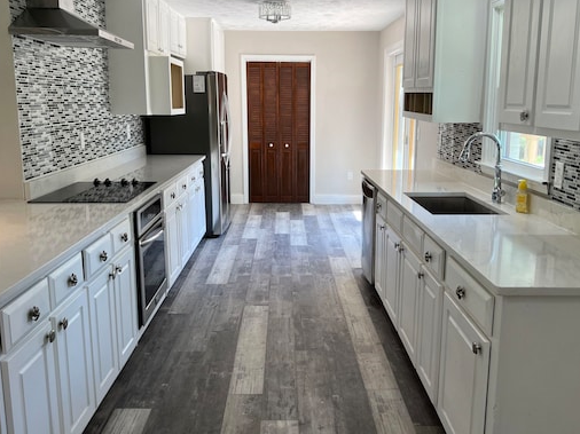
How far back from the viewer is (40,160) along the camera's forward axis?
3.04 meters

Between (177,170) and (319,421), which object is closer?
(319,421)

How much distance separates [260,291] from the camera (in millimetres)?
3985

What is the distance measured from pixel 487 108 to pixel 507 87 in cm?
104

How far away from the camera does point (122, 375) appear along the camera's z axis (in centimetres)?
276

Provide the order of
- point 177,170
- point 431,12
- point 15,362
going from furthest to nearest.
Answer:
point 177,170, point 431,12, point 15,362

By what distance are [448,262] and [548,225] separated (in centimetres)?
65

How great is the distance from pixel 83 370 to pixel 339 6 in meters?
4.07

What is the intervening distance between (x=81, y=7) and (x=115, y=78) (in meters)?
0.65

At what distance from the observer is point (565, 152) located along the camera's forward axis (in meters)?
2.36

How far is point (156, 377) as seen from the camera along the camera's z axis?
108 inches

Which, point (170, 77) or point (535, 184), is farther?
point (170, 77)

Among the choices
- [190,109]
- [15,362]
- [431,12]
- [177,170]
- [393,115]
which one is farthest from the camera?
[393,115]

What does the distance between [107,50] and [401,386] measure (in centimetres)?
338

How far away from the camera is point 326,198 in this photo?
23.9ft

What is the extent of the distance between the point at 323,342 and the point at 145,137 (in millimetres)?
3133

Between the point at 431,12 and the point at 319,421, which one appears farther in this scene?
the point at 431,12

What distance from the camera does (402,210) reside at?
2.81m

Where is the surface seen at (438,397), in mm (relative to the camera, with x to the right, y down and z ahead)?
(645, 785, 2238)

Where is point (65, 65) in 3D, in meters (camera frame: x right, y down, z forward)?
(-1.50, -1.01, 3.35)

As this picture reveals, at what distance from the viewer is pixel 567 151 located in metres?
2.34

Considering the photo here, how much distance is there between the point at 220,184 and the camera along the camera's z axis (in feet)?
18.5

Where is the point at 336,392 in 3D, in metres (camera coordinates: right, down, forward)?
(0.24, 0.89, 2.62)
